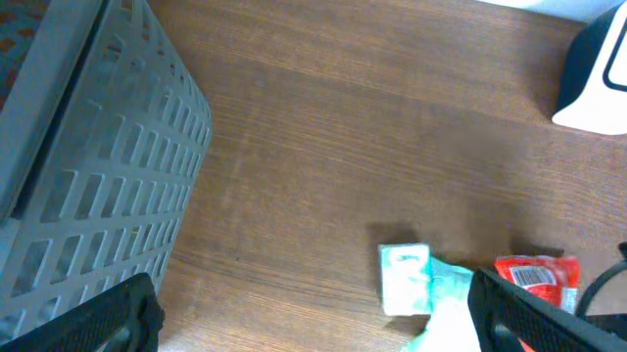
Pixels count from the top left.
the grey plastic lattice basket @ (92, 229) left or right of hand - left
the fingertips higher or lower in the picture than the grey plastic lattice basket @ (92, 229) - lower
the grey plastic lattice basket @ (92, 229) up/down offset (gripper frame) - down: 4.7 centimetres
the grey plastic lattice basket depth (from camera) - 20.1 centimetres
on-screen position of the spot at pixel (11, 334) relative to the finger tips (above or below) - below
